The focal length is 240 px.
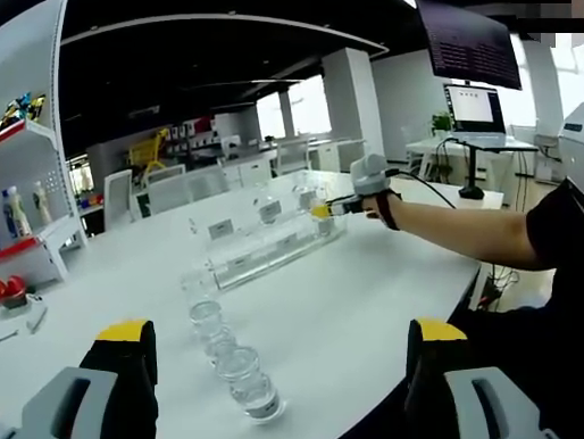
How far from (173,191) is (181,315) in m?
0.979

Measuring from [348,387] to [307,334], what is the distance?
4.08 inches

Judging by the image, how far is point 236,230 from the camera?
0.492 meters

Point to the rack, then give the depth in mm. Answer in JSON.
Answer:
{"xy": [261, 242], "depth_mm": 490}

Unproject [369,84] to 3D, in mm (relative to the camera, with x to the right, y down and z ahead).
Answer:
(1601, -2671, 4108)

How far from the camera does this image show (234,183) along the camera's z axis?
2666 millimetres

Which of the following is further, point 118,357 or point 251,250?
point 251,250

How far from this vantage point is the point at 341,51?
12.343 ft

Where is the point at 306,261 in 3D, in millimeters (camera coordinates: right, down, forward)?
(30, 87, 499)

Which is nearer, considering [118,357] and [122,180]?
[118,357]

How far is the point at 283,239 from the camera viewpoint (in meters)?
0.502

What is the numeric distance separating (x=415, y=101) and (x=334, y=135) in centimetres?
203.4

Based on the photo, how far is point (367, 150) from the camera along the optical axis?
434.2cm

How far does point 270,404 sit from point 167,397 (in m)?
0.143

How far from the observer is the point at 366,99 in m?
4.121

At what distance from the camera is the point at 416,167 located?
97.14 inches

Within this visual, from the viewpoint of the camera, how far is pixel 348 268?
17.56 inches

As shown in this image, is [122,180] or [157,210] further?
[122,180]
